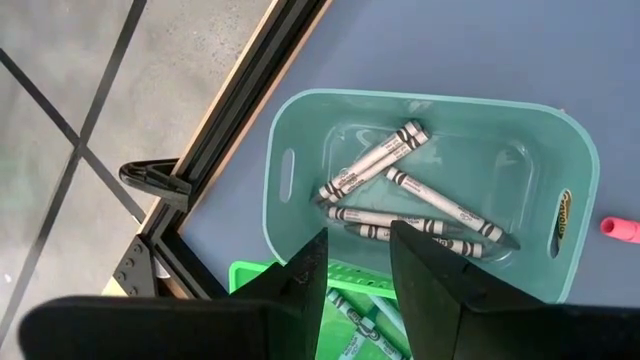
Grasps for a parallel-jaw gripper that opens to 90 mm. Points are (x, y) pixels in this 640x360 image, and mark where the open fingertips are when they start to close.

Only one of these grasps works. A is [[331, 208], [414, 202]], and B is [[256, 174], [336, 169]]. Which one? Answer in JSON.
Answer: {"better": "B", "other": "slips"}

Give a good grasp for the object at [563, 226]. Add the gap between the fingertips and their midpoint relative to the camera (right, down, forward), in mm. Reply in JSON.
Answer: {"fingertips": [[466, 165], [468, 61]], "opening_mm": 55, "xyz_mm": [77, -36, 171]}

